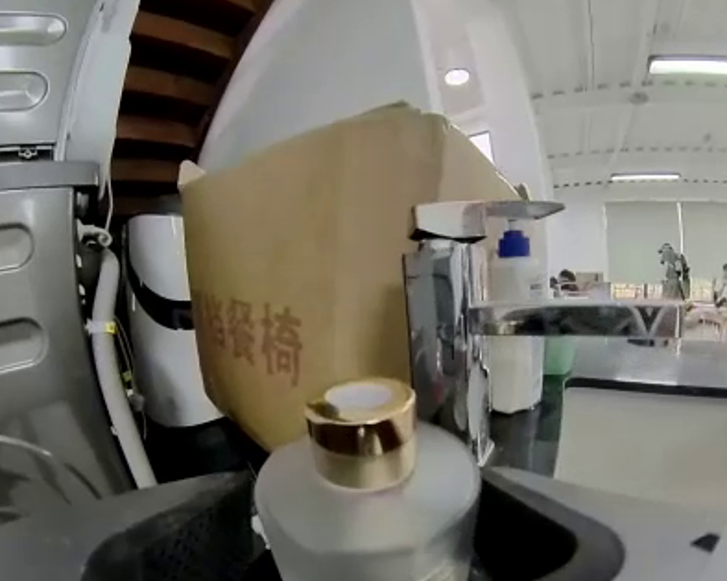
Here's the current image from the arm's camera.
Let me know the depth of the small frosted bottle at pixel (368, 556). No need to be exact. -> The small frosted bottle at pixel (368, 556) has a depth from the camera of 6 cm.
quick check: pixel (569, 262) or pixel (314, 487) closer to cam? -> Checking pixel (569, 262) against pixel (314, 487), the one with less depth is pixel (314, 487).
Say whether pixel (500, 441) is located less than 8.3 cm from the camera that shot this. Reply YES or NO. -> NO
